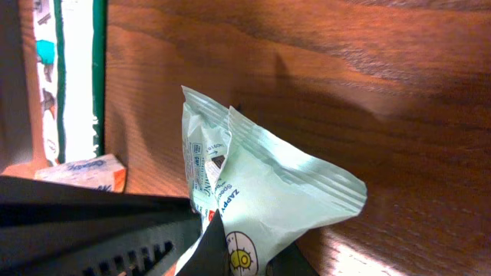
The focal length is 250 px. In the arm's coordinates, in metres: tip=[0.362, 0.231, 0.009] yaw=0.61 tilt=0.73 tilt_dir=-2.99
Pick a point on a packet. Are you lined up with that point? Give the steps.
Packet: pixel (280, 192)
Where the gripper would land if lowered straight down: (271, 211)
Gap right in the image ≈ 0.019 m
Gap up in the image ≈ 0.021 m
Image right, in the arm's axes = (cos(yaw), sin(yaw)) = (cos(0.61), sin(0.61)) = (0.820, 0.573)
Image up, in the arm's axes = (-sin(yaw), cos(yaw)) = (-0.573, 0.820)
Move = gap right × image right + gap up × image up = 0.019 × (0.820, 0.573) + 0.021 × (-0.573, 0.820) = (0.004, 0.028) m
New position = tip + move = (0.362, 0.231) + (0.004, 0.028) = (0.366, 0.259) m
Length of the move = √(0.004² + 0.028²) = 0.028 m
Lined up (within 0.02 m)? 0.028 ≥ 0.02, so no
